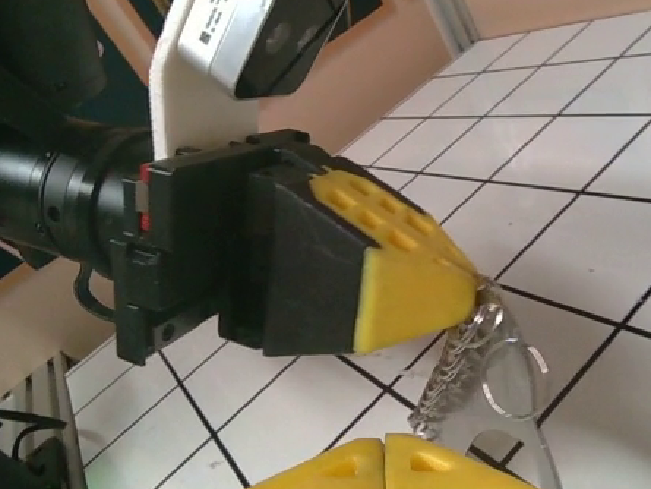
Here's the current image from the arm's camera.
Input: From the viewpoint of this shot, is the point at (59, 242) under 30cm away? Yes or no?
Output: Yes.
Input: I'd like the distance from the camera to the point at (218, 308). Measure in cm.
Output: 19.8cm.
Input: Give the depth of the point at (401, 458) relative to the camera. Measure in cm.
Output: 8.0cm.
Input: Checking: how far is the point at (628, 27) from my camera right now (cm)?
Output: 58.7cm.
Input: From where this photo was taken, how far away is the point at (496, 27) (cm)?
Output: 84.3cm.
Input: what depth is the point at (163, 366) at
Measure in cm.
Output: 54.7cm.
Input: How far does the point at (401, 458) sit from the point at (496, 27) (cm)?
Output: 87.5cm.
Input: Need depth of the point at (378, 242) from the camera. Measure in cm.
Output: 16.7cm.
